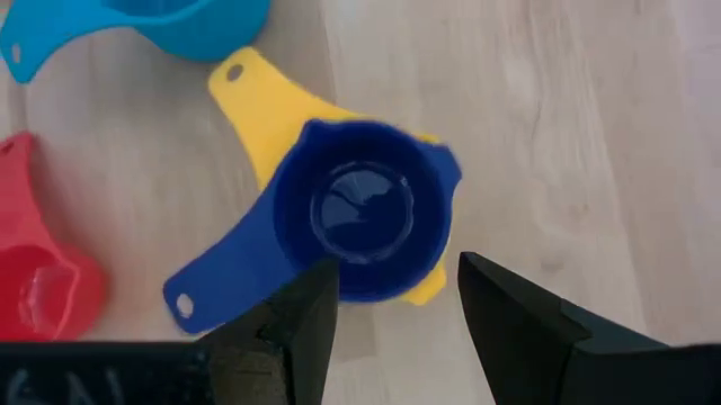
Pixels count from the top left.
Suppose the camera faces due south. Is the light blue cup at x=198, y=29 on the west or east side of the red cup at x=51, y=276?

West

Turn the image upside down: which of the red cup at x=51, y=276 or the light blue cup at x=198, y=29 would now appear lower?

The light blue cup

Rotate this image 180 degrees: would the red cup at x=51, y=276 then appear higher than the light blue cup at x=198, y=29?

Yes

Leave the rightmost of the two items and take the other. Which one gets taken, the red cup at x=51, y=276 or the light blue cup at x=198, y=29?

The red cup

